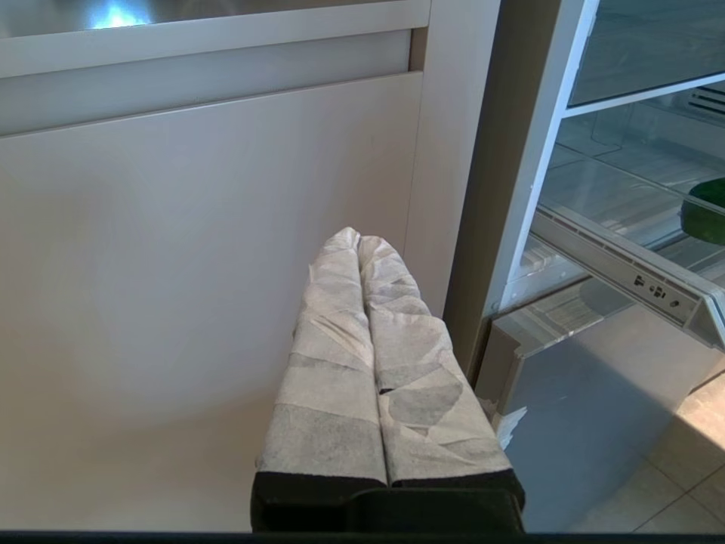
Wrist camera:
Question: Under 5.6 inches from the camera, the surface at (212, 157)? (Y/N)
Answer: N

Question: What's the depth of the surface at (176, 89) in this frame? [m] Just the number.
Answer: 0.293

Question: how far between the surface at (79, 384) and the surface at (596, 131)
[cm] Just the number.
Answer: 76.2

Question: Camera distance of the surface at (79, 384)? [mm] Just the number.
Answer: 351

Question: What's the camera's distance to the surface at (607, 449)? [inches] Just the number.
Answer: 36.2

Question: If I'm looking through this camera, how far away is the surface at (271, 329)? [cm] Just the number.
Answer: 43.3

